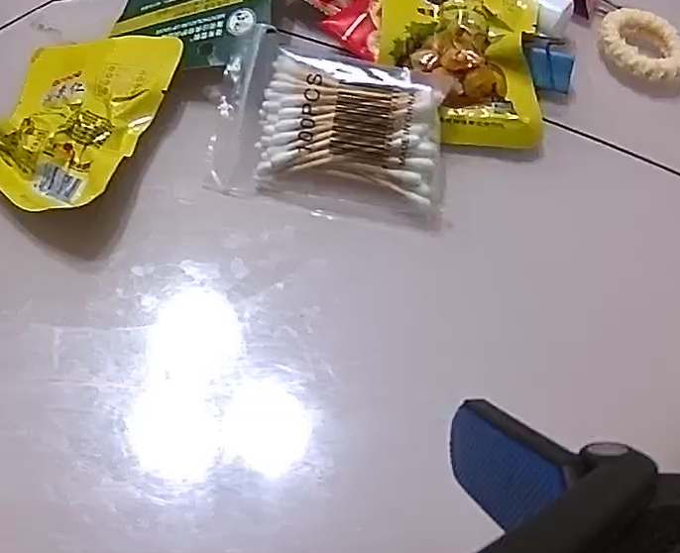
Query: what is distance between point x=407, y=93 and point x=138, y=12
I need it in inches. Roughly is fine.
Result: 6 in
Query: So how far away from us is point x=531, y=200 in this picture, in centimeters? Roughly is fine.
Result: 32 cm
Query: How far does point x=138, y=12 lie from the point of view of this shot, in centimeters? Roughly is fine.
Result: 35 cm
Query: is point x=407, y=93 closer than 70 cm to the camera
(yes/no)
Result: yes
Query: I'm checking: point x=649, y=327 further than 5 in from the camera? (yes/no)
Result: yes
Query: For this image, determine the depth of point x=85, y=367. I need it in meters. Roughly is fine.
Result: 0.28 m
